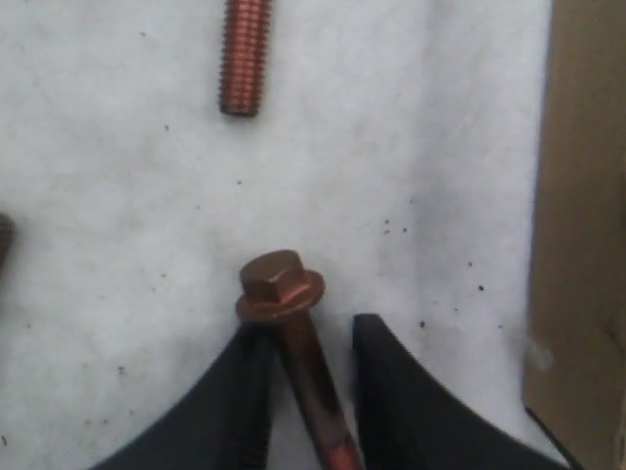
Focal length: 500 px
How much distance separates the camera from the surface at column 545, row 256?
I'd estimate 0.119 m.
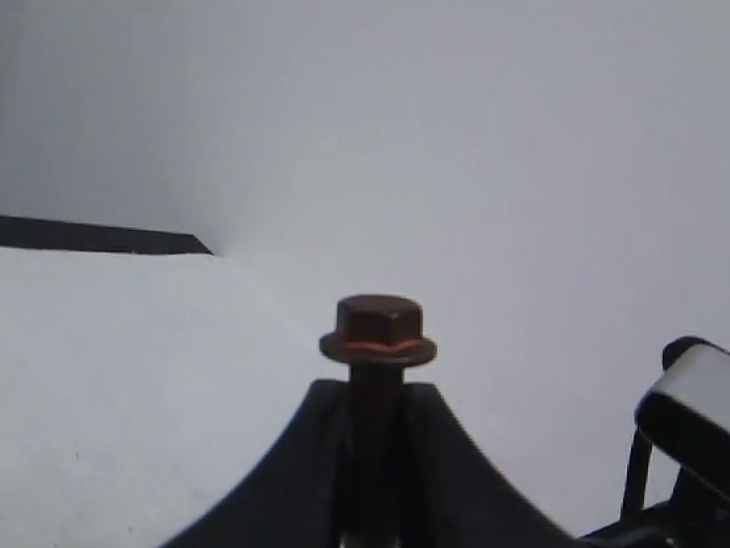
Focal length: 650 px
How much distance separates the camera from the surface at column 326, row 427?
I'd estimate 0.098 m.
